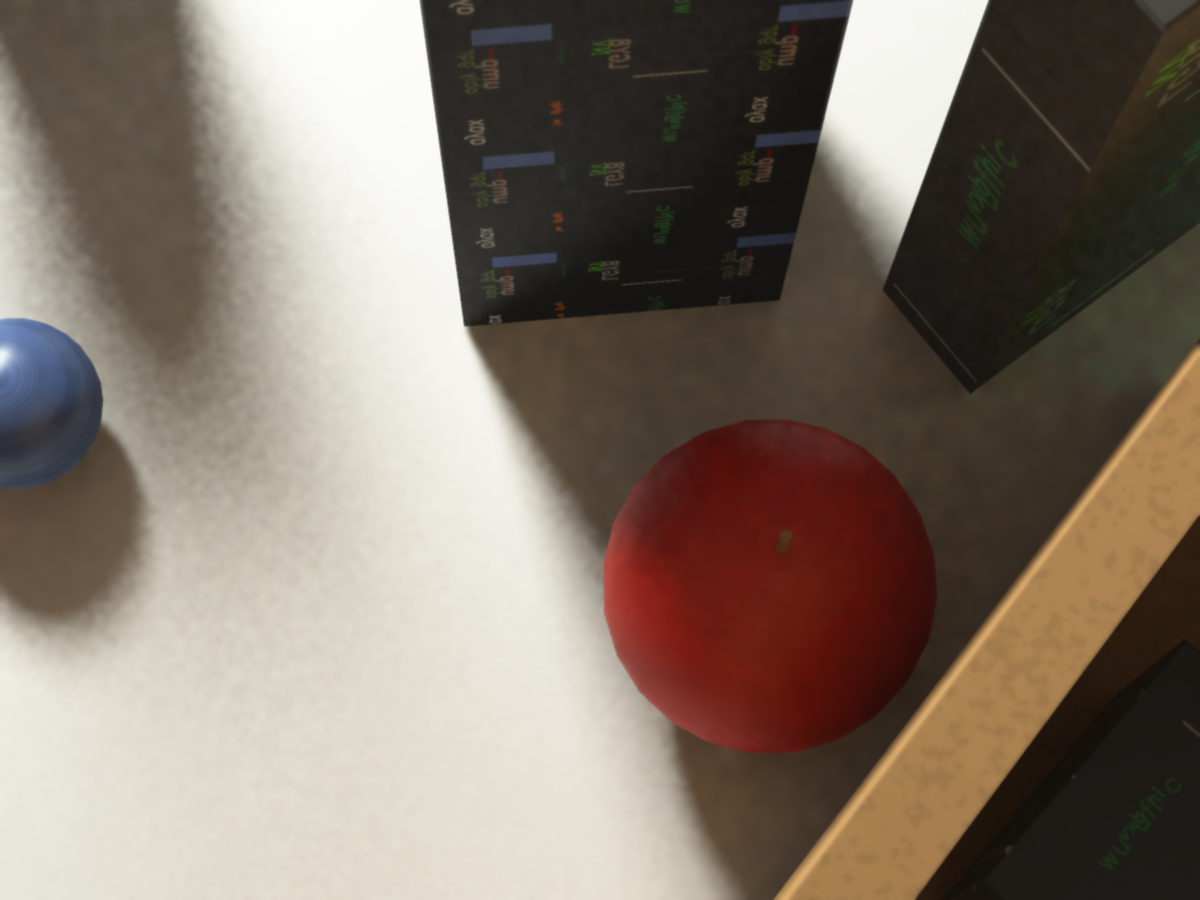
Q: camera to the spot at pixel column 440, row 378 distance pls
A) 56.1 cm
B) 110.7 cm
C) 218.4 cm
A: A
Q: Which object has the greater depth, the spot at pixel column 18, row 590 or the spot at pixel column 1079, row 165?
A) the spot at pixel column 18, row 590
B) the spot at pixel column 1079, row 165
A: A
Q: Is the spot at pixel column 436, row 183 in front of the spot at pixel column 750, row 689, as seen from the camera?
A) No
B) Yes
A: A
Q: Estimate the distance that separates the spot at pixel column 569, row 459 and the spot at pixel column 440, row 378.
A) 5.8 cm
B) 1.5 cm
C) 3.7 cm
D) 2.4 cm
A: C
